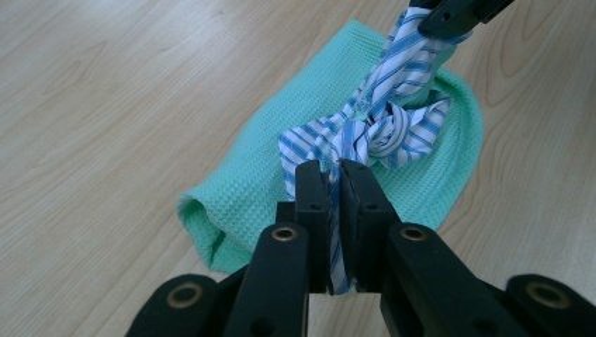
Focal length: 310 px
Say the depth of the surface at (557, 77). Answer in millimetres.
198 mm
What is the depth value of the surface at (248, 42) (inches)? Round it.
9 in
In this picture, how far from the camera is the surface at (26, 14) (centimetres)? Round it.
26 cm
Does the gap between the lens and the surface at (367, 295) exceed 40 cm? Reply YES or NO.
NO
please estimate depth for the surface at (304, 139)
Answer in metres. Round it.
0.15 m
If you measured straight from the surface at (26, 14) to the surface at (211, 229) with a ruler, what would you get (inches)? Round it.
11 in
